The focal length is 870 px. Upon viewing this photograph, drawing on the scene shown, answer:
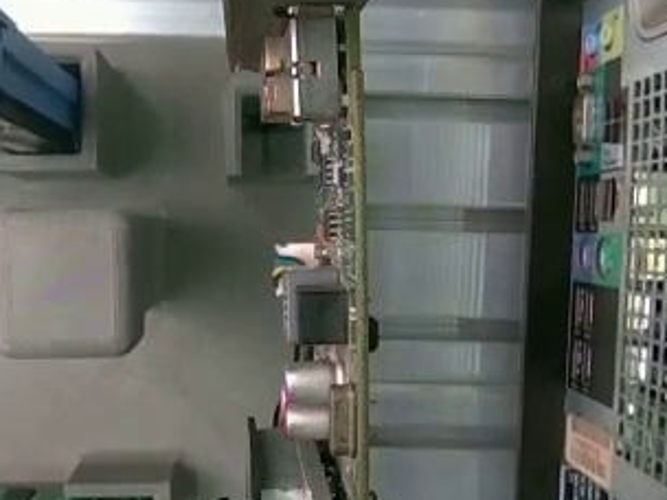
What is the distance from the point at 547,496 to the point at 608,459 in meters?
0.044

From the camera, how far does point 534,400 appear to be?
30.4 centimetres

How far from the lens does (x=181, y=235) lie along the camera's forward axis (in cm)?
30.3

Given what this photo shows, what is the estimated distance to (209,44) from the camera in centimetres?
30.4

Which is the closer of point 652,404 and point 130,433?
point 652,404

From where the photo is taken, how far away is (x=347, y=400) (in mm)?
129

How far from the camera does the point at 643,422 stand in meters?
0.246

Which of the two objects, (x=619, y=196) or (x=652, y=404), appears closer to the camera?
(x=652, y=404)

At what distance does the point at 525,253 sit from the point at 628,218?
0.191ft

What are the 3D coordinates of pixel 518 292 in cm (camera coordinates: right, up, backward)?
(6.6, -1.6, -31.9)

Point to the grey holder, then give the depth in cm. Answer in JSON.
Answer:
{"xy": [174, 398], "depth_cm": 30.5}

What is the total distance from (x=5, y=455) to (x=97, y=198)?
0.322ft

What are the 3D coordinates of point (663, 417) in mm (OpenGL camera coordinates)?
(88, -45, -238)

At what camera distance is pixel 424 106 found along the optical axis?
0.314 metres

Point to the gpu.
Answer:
[332, 244]

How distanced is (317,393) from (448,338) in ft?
0.614

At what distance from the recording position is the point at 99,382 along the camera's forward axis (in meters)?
0.302

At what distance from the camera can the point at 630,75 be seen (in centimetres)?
26.4
